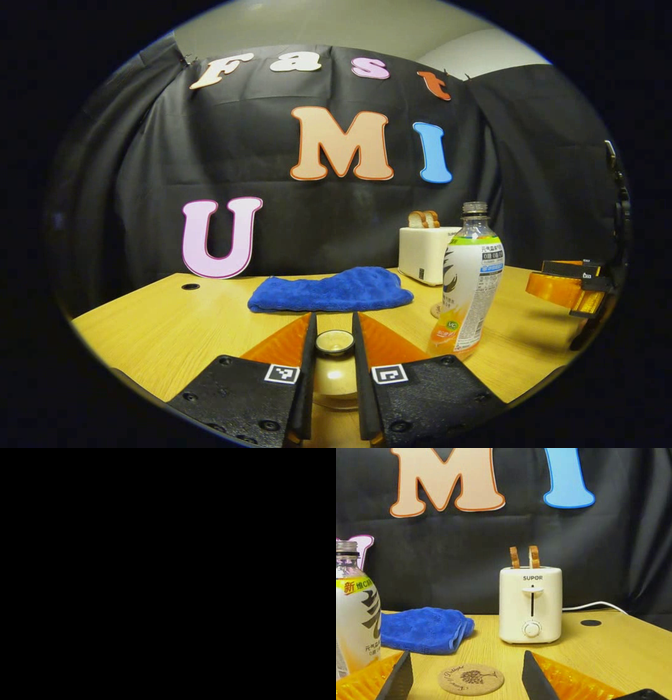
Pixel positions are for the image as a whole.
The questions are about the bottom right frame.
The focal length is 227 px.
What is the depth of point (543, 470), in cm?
66.2
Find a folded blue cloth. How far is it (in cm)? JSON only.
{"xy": [425, 629], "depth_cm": 46.0}
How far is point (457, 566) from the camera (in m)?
0.728
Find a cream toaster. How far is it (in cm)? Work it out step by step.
Pixel: (530, 603)
Edge pixels: (499, 595), (562, 595)
Size in pixels = 562 − 499 = 63 px
True size ≈ 12.5 cm
Depth = focal length × true size / size in pixels = 227 × 12.5 / 63 = 45.0 cm
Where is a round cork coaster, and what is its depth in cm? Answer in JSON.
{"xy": [471, 679], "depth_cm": 29.3}
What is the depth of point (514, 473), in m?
0.674
